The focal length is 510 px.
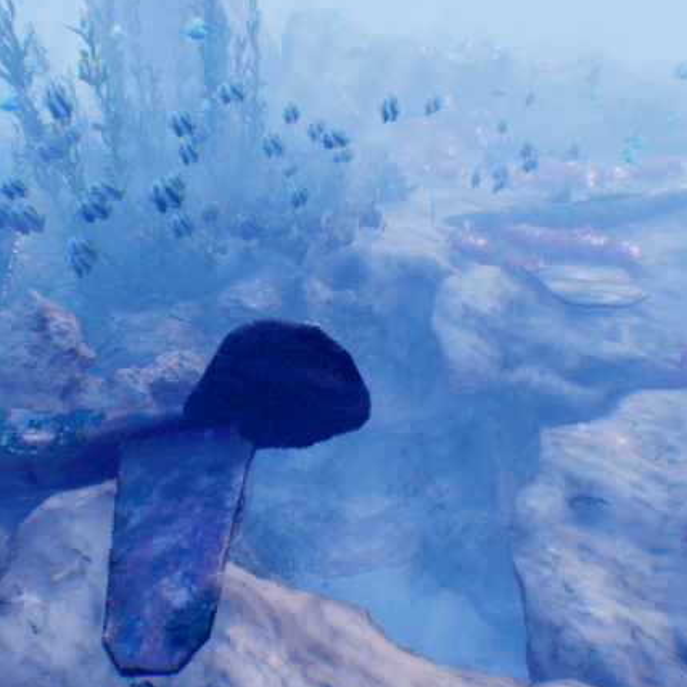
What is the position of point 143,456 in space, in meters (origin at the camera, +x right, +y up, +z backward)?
(-2.25, -1.25, -5.51)

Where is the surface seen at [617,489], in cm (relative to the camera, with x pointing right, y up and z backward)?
(446, -243, -920)

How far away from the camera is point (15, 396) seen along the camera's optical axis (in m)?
7.22

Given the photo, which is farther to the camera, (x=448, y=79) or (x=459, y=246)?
(x=448, y=79)

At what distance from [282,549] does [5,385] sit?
29.0 ft

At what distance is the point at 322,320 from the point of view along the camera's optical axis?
519 inches

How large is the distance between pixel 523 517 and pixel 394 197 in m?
12.9

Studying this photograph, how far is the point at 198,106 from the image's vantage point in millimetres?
21116

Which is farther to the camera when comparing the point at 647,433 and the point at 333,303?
the point at 333,303

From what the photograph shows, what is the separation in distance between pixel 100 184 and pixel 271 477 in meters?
9.20

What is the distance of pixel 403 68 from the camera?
26039 mm

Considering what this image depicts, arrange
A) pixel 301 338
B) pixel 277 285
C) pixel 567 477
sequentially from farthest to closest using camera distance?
pixel 277 285 → pixel 567 477 → pixel 301 338

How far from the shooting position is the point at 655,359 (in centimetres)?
1246

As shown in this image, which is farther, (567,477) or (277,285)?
(277,285)

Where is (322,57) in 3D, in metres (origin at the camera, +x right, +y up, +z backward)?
(-1.18, 14.20, -25.52)

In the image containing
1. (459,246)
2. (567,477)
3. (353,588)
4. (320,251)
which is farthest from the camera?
(353,588)

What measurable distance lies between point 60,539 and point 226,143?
15.6 metres

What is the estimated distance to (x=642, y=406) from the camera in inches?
439

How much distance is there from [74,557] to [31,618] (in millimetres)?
750

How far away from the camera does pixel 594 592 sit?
308 inches

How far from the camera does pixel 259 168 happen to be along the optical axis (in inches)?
668

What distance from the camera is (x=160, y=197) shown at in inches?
321

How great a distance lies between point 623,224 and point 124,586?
16.3 m
